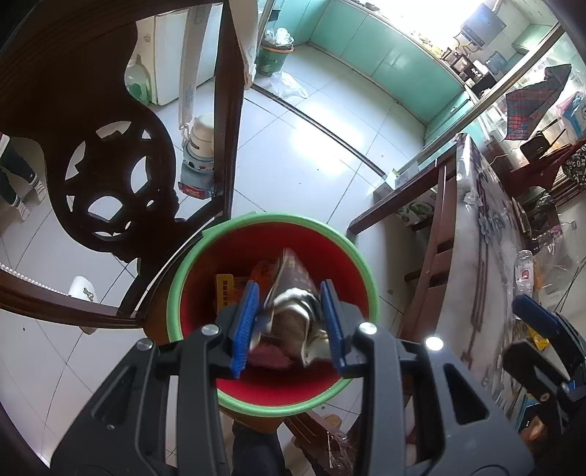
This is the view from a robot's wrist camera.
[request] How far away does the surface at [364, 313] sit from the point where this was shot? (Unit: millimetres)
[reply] 260
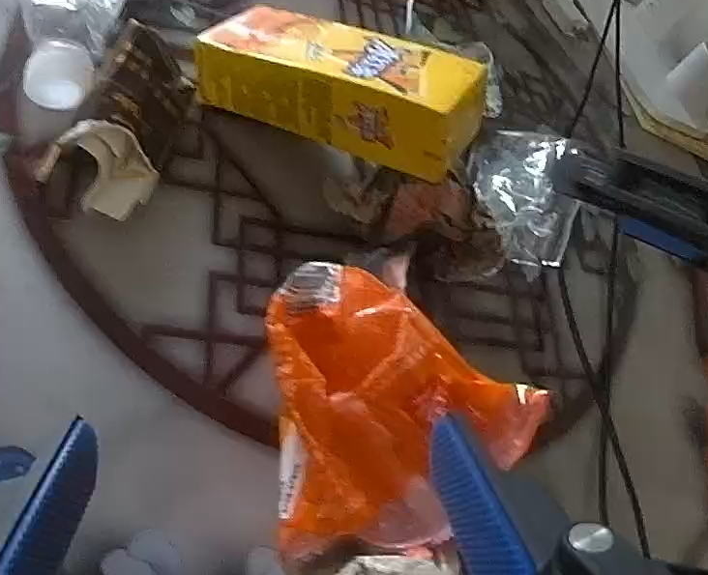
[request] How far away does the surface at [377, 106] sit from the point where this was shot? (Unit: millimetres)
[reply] 243
